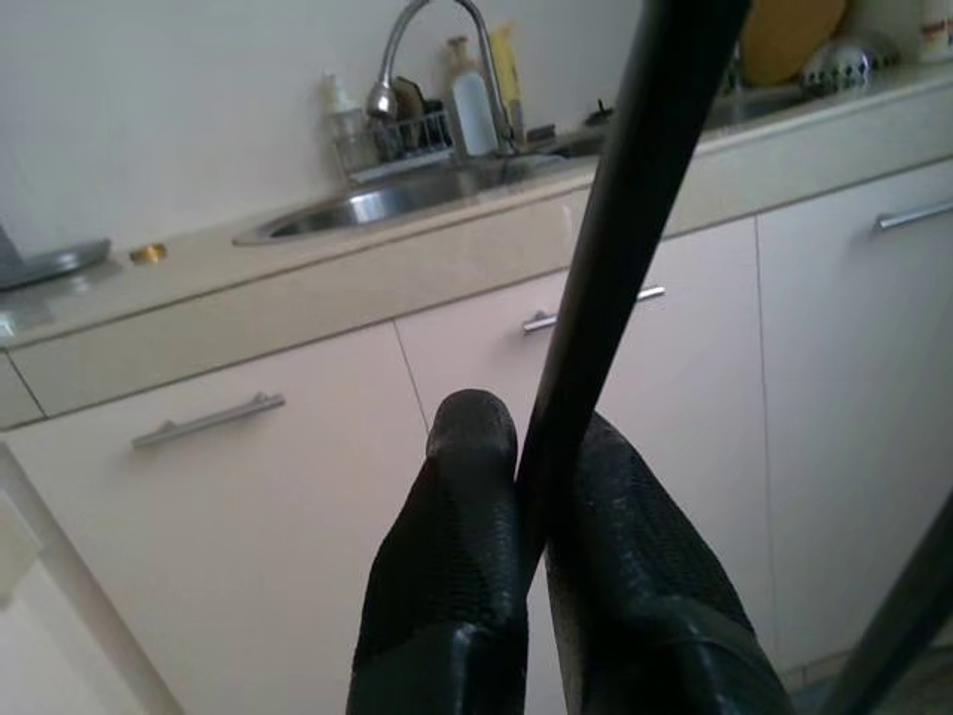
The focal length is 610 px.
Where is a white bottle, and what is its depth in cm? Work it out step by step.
Position in the image: (468, 97)
Edges: (446, 101), (487, 93)
Apparent span = sqrt((487 - 446)**2 + (101 - 93)**2) = 42 px
Physical span ~ 6.7 cm
Distance = focal length * physical span / apparent span = 610 * 6.7 / 42 = 97.3 cm
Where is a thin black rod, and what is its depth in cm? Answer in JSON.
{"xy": [682, 45], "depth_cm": 5.1}
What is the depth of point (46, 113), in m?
0.899
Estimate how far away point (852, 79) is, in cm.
79.4
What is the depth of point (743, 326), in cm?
65.2
